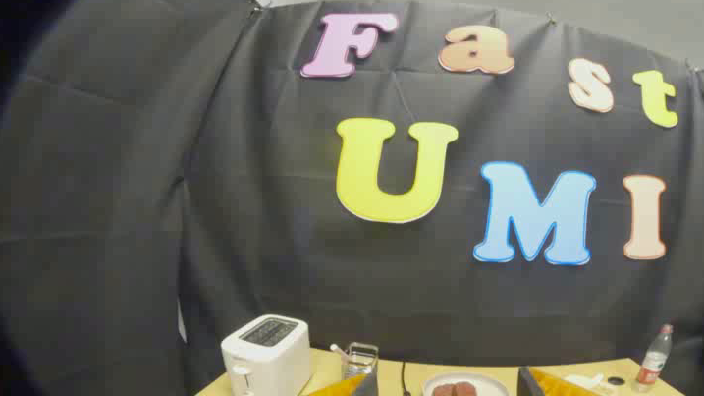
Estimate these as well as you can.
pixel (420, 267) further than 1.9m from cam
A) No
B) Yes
A)
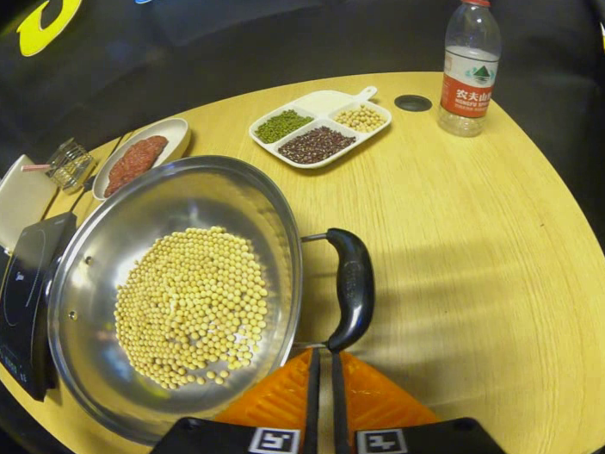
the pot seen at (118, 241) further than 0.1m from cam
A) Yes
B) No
A)
